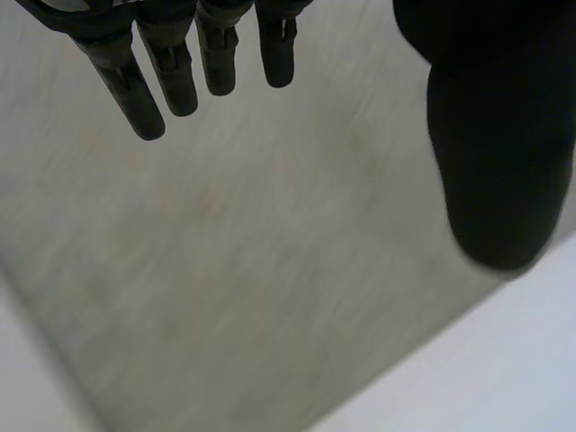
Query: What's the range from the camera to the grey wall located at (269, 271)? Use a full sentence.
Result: The camera is separated from the grey wall located at (269, 271) by 60.1 cm.
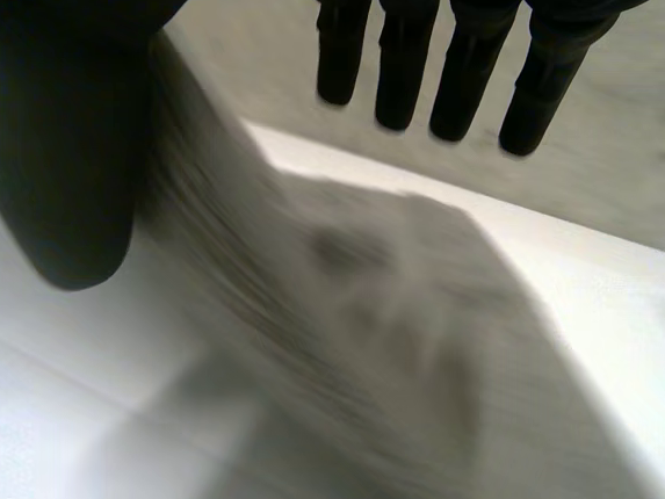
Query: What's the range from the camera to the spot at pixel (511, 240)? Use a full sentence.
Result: The camera is separated from the spot at pixel (511, 240) by 43.9 cm.
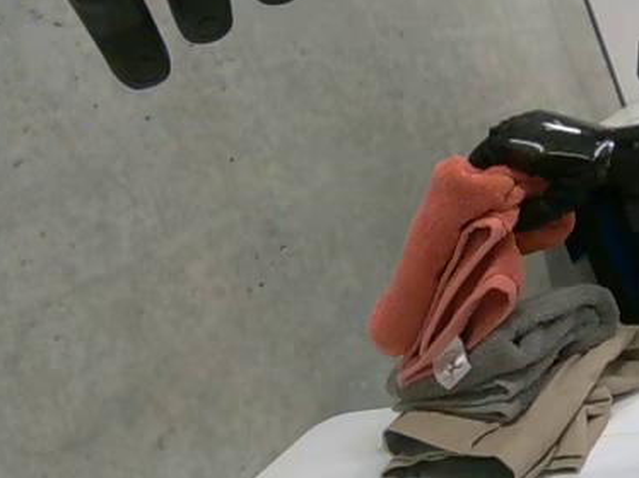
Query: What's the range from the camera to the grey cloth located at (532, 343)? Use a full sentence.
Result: The camera is separated from the grey cloth located at (532, 343) by 56.5 cm.
